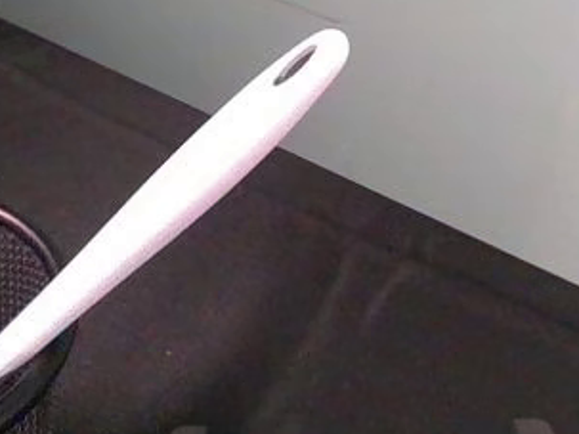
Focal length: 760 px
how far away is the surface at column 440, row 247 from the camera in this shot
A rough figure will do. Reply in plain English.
The z-distance from the camera to the surface at column 440, row 247 is 38 centimetres.
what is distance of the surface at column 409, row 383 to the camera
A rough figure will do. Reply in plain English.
The depth of the surface at column 409, row 383 is 32 centimetres.
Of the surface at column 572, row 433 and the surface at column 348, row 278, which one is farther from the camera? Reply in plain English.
Measured from the camera, the farther of the surface at column 348, row 278 and the surface at column 572, row 433 is the surface at column 348, row 278.
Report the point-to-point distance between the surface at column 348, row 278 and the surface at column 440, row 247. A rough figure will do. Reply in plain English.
The surface at column 440, row 247 lies at a distance from the surface at column 348, row 278 of about 6 centimetres.
